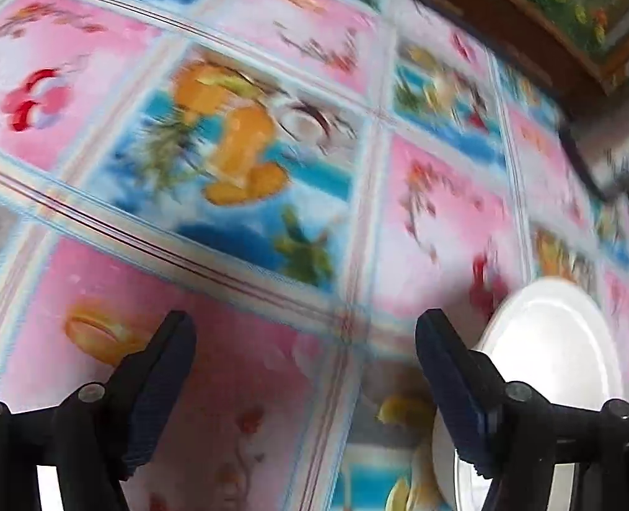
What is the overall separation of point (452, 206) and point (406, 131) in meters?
0.062

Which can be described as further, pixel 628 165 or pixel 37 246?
pixel 628 165

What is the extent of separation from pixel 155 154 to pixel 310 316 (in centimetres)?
10.7

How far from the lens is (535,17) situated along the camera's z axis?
2.756 feet

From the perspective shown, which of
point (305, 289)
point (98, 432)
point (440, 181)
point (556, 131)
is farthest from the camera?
point (556, 131)

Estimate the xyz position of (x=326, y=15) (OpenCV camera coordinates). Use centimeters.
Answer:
(1.1, -20.2, 27.7)

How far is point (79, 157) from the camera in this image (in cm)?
15.1

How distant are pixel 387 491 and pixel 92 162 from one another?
207 mm

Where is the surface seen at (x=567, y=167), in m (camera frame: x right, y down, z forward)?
(0.300, -0.095, 0.370)

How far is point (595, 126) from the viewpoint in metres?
0.344

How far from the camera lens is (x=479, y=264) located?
23.4cm

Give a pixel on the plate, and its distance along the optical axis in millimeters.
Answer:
(553,366), 199 millimeters

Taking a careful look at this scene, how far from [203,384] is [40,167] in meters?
0.122

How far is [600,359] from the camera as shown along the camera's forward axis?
0.186 metres

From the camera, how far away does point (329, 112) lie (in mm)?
229

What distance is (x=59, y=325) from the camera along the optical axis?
0.124 meters

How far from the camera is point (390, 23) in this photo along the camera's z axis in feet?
1.039

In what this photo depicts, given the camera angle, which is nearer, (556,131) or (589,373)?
(589,373)
